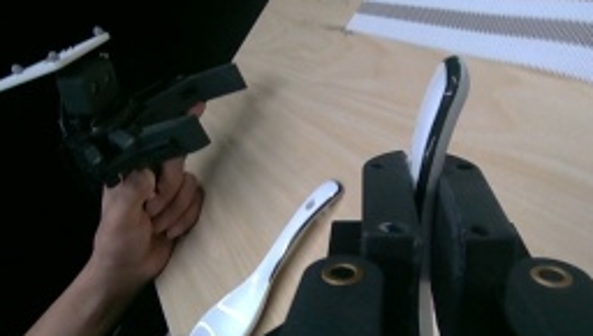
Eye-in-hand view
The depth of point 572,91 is 197 millimetres.
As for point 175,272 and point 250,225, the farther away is point 175,272.
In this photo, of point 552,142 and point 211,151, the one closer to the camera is point 552,142.
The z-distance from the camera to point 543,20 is 226 millimetres.
